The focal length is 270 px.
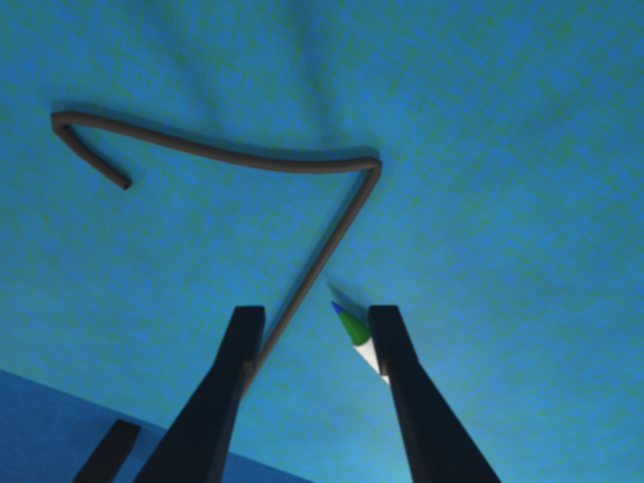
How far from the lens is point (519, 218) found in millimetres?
145

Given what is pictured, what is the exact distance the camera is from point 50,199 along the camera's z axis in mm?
159

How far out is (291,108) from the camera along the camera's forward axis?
0.129m

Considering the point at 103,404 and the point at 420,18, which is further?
the point at 103,404

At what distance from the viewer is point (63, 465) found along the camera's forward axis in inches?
69.61

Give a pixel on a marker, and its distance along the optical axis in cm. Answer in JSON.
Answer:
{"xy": [358, 335], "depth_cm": 16.9}

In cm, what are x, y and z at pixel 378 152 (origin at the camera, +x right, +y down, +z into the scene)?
(2.8, -4.4, 13.5)

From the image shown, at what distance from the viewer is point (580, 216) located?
0.467ft

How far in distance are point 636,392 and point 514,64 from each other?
246 mm

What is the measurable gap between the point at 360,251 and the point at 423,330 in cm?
7.4

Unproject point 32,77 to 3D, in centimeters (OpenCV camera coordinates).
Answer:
(-13.9, -7.9, 13.1)

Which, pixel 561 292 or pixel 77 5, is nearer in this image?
pixel 77 5

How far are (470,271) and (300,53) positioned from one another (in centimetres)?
14.6

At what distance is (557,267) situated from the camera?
156 mm

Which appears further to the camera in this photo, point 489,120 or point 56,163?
point 56,163

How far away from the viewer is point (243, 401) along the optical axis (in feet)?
0.753

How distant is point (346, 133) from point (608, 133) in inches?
4.72

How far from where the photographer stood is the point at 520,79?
0.118m
